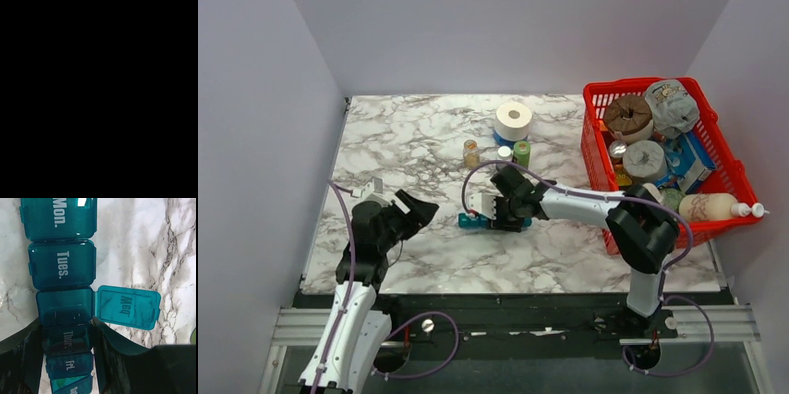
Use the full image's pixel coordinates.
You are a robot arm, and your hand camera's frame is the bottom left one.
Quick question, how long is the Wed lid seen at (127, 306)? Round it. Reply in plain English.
Along its longest axis, the Wed lid seen at (127, 306) measures 4 cm.
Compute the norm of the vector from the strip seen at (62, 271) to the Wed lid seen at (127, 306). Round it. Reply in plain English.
The segment joining the strip seen at (62, 271) and the Wed lid seen at (127, 306) has a length of 5 cm.
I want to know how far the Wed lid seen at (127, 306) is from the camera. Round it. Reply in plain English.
The camera is separated from the Wed lid seen at (127, 306) by 10 cm.
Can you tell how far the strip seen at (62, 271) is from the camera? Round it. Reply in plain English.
The camera is separated from the strip seen at (62, 271) by 10 cm.
